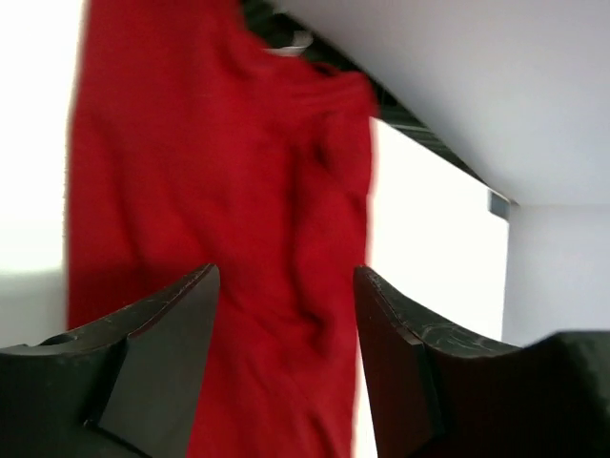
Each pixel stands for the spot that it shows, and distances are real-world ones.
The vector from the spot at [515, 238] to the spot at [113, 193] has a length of 727 mm.
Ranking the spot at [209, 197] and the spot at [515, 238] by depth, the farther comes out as the spot at [515, 238].
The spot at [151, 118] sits 175 mm from the camera.
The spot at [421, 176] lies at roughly 391 mm from the camera.
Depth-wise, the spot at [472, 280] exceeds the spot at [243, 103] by 304 mm.
